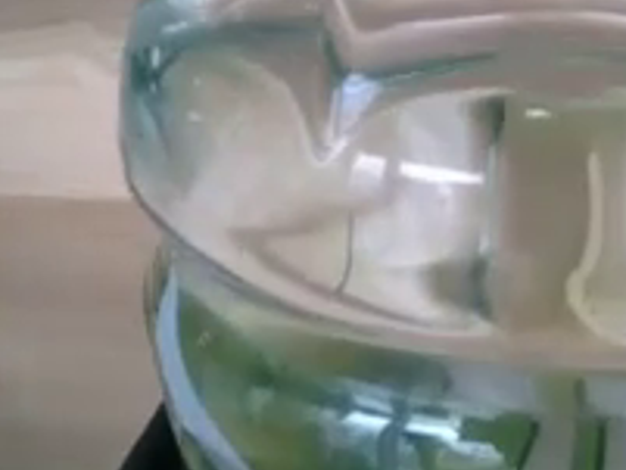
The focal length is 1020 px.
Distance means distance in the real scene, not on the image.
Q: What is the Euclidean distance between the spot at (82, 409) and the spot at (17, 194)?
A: about 27.9 centimetres
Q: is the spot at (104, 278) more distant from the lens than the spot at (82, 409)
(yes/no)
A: yes
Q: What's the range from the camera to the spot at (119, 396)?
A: about 43.2 centimetres
